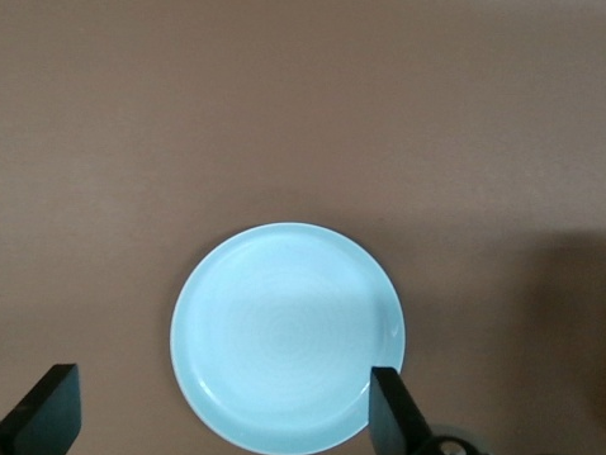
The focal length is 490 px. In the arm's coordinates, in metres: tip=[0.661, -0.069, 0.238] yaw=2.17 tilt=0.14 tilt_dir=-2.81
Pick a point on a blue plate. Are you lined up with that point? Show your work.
Blue plate: at (285, 316)
Where the gripper would land: (232, 298)
Error right in the image ≈ 0.043 m
Error up in the image ≈ -0.016 m
Image right, in the arm's axes = (cos(yaw), sin(yaw)) = (cos(2.17), sin(2.17)) = (-0.564, 0.826)
Image up, in the arm's axes = (-sin(yaw), cos(yaw)) = (-0.826, -0.564)
Move = error right × image right + error up × image up = 0.043 × (-0.564, 0.826) + (-0.016) × (-0.826, -0.564) = (-0.011, 0.045) m
New position = tip + move = (0.661, -0.069) + (-0.011, 0.045) = (0.650, -0.024) m
Distance to move = √((-0.011)² + 0.045²) = 0.046 m
Lined up (within 0.02 m)? 0.046 ≥ 0.02, so no
